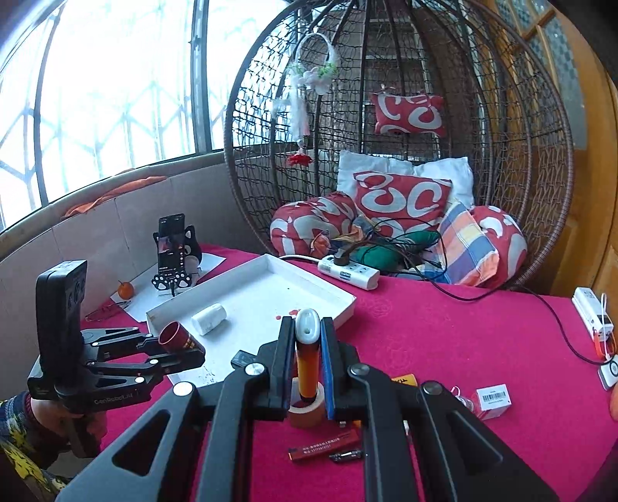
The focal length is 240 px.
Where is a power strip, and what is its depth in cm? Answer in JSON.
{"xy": [347, 272], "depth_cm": 47.5}
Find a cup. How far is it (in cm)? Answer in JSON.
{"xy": [176, 338], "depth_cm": 18.0}
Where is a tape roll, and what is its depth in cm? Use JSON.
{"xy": [306, 411], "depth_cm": 21.0}
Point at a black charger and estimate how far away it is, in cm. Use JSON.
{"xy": [243, 358], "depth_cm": 30.7}
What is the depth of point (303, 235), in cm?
60.9
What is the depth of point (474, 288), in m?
0.412
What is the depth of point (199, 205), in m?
0.731
